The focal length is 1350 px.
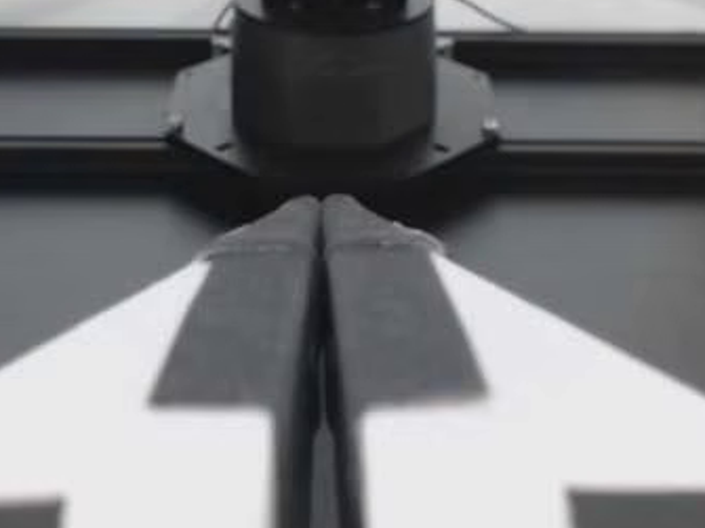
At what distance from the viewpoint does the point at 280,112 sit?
0.729 m

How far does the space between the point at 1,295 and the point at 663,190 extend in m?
0.375

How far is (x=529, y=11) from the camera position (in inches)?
40.16

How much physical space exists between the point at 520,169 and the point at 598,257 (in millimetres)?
93

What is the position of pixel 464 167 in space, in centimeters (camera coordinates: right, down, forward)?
(6.4, -5.6, 77.1)

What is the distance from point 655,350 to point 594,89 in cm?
28.7

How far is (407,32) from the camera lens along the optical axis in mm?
715

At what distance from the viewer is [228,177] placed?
2.469 ft

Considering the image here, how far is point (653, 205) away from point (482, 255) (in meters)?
0.114

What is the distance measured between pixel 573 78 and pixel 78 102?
0.330m

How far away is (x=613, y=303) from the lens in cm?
68.2

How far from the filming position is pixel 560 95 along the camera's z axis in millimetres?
879

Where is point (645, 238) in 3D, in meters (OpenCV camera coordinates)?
(0.159, -0.014, 0.733)

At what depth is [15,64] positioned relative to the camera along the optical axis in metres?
0.920

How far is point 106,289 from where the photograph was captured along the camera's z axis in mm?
691

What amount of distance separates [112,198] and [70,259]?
2.58 inches

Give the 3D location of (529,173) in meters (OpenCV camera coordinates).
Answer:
(0.104, -0.053, 0.788)

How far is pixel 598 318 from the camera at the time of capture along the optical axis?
0.671 metres
